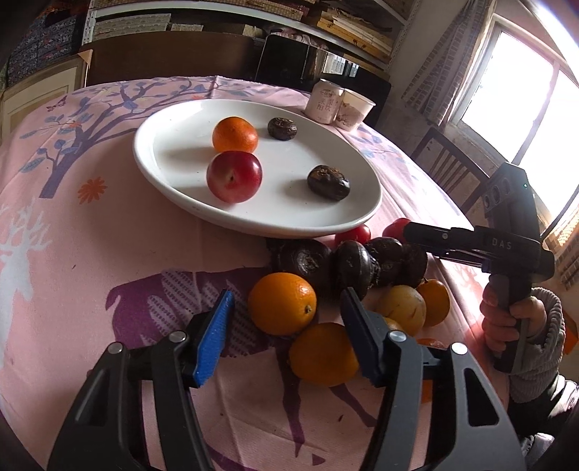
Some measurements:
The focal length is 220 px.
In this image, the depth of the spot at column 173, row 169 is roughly seventeen centimetres.
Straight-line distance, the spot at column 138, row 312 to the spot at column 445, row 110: one hundred fifty-six centimetres.
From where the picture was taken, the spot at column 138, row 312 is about ten centimetres away.
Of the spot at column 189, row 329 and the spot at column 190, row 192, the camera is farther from the spot at column 190, row 192.
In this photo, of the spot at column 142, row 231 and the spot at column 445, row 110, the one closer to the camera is the spot at column 142, row 231.
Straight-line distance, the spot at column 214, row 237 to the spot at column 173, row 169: eight centimetres.
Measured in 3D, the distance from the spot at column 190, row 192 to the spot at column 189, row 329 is eleven centimetres.
